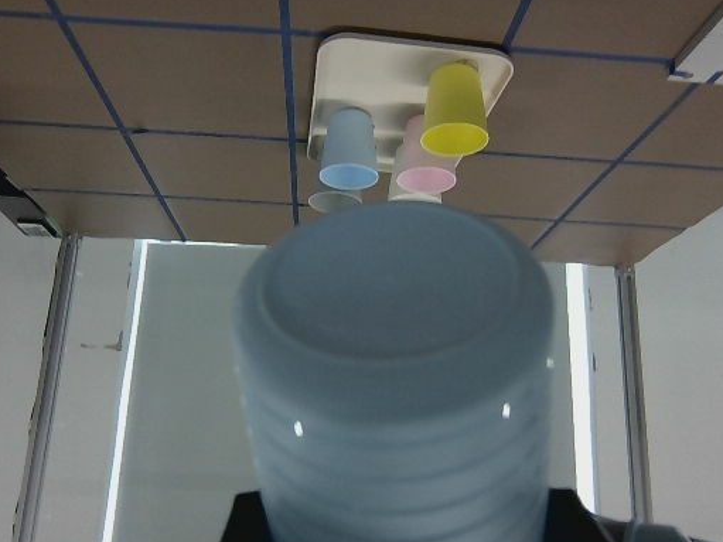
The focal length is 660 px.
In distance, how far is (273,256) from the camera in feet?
0.385

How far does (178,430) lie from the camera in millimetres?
2368

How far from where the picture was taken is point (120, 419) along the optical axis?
2.370m

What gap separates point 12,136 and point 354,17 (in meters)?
0.577

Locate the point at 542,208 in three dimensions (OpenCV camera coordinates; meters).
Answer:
(0.315, -0.108, 1.153)

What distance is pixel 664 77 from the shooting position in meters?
0.770

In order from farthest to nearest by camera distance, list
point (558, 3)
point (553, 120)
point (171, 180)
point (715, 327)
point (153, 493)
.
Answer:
point (715, 327) → point (153, 493) → point (171, 180) → point (553, 120) → point (558, 3)

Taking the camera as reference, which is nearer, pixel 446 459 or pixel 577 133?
pixel 446 459

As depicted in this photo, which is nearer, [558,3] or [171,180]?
[558,3]

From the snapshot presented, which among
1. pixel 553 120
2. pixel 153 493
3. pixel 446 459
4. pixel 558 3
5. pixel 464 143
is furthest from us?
pixel 153 493

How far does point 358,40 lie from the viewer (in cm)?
71.6

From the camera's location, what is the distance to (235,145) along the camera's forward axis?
3.160ft

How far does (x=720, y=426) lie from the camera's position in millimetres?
2522

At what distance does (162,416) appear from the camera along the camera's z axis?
2379mm

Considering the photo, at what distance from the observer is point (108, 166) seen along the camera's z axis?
104.6cm

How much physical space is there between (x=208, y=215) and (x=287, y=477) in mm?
1161

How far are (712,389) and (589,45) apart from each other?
2.264 meters

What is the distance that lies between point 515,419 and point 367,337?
2.8cm

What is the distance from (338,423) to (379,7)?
64.1cm

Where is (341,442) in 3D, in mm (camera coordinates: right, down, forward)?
(-3, 27, 103)

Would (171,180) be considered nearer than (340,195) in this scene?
No

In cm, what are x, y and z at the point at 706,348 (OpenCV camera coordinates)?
(136.1, 30.7, 259.9)

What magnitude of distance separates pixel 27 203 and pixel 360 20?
2.718 feet
